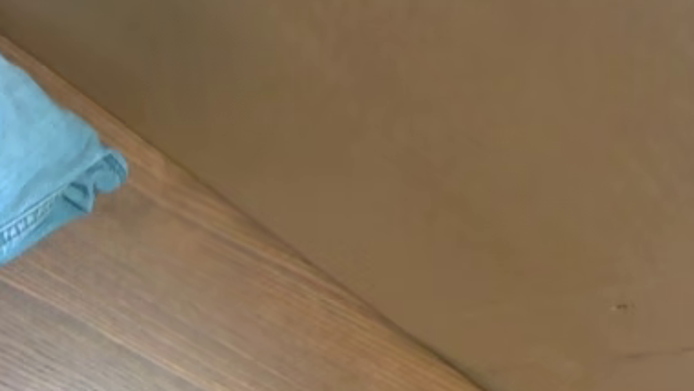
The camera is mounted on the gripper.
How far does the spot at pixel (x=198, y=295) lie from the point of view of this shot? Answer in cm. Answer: The spot at pixel (x=198, y=295) sits about 51.3 cm away.
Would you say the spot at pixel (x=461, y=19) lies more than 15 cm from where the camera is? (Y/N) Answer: Y
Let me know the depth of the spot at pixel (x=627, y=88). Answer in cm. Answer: The spot at pixel (x=627, y=88) sits about 33.1 cm away.
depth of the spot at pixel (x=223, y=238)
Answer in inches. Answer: The depth is 21.7 in.
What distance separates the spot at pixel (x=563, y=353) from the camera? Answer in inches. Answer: I'd estimate 23.0 in.
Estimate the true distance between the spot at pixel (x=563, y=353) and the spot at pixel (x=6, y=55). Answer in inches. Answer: Somewhere around 22.3 in.
